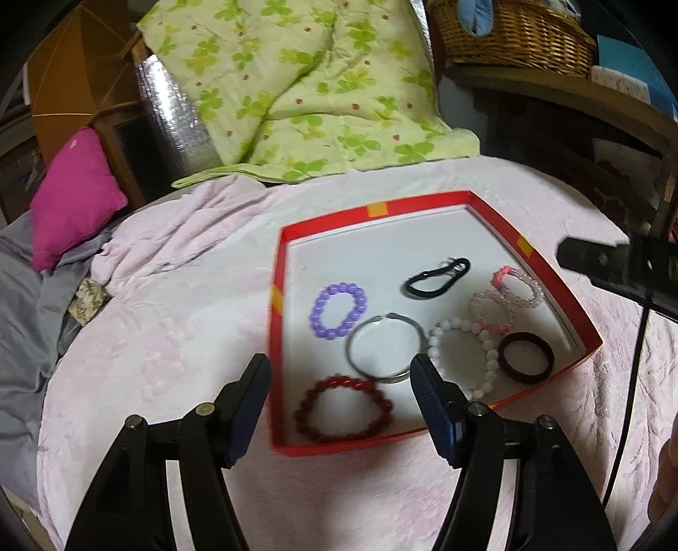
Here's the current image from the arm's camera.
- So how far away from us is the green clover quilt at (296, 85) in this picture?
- The depth is 585 mm.
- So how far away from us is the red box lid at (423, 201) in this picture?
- The depth is 320 mm.
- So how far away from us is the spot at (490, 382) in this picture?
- The depth is 161 mm.
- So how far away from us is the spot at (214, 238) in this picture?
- The depth is 439 mm.
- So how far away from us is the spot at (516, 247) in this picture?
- The depth is 240 mm.
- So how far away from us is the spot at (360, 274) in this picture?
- The depth is 268 mm.
